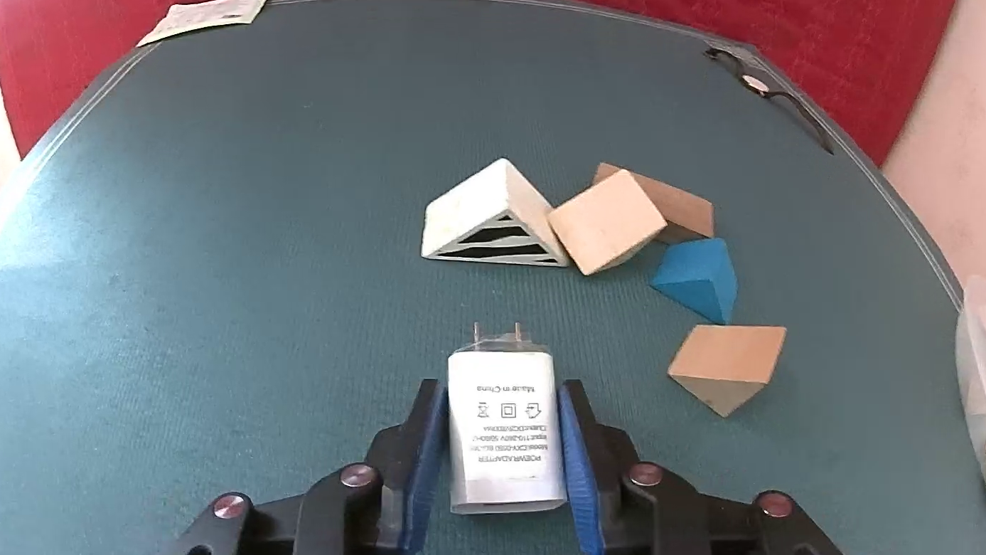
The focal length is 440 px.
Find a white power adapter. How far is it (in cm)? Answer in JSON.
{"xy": [504, 433], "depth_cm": 10.5}
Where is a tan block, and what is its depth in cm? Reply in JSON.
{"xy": [682, 205], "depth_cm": 18.9}
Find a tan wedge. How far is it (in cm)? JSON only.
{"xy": [728, 366], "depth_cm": 13.4}
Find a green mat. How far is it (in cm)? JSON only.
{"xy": [220, 277], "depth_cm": 14.6}
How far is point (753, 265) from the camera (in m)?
0.195
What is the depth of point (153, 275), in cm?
14.0
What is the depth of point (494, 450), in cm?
10.3
